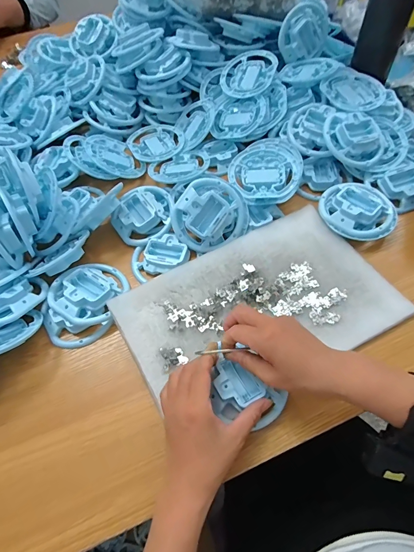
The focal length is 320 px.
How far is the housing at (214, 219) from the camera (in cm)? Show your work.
Opposite edges: (171, 214), (249, 215)
True span ≈ 11.3 cm
Span in pixels = √((249 - 171)² + (215 - 214)²) = 78 px
Depth = focal length × true span / span in pixels = 320 × 11.3 / 78 = 46.4 cm
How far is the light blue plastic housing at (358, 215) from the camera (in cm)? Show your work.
Opposite edges: (318, 211), (397, 211)
True span ≈ 11.7 cm
Span in pixels = 397 - 318 = 79 px
Depth = focal length × true span / span in pixels = 320 × 11.7 / 79 = 47.4 cm
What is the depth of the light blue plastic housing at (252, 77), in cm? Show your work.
Opposite edges: (220, 74), (275, 74)
True span ≈ 10.1 cm
Span in pixels = 275 - 220 = 55 px
Depth = focal length × true span / span in pixels = 320 × 10.1 / 55 = 58.8 cm
